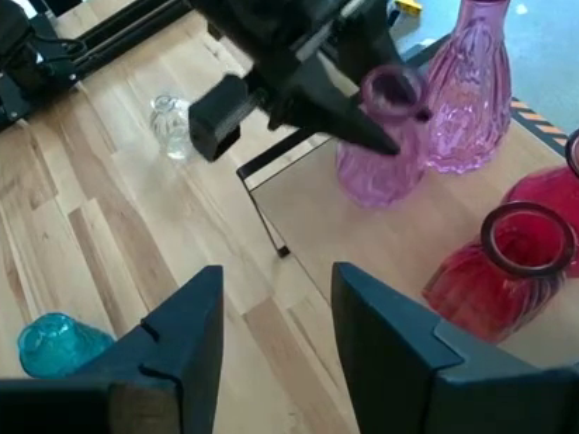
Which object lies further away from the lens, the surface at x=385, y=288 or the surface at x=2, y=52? surface at x=2, y=52
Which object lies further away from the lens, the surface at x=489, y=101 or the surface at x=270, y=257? surface at x=270, y=257
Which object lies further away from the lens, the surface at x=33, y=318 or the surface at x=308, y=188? surface at x=33, y=318
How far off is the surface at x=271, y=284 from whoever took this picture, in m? 0.493
